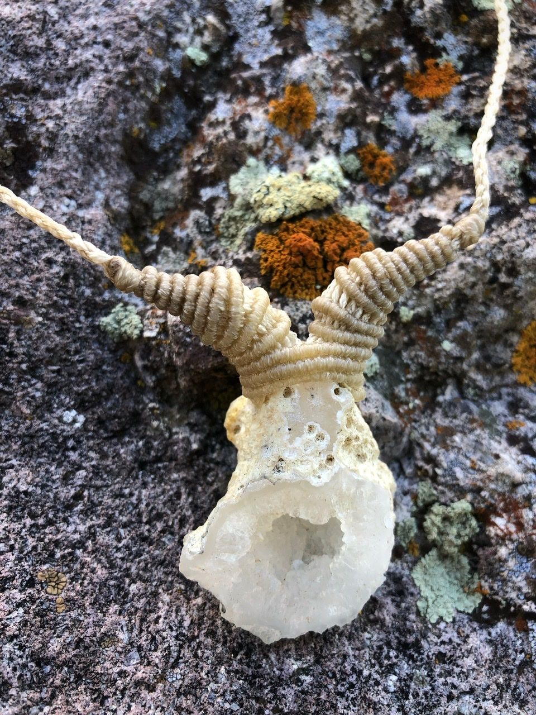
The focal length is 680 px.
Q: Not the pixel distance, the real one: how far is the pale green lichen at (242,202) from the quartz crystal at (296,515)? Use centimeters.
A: 5.5
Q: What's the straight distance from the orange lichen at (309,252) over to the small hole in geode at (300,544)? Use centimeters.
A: 4.7
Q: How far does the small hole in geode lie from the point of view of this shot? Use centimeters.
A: 10.4
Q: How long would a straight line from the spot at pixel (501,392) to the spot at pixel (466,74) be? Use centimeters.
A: 5.8
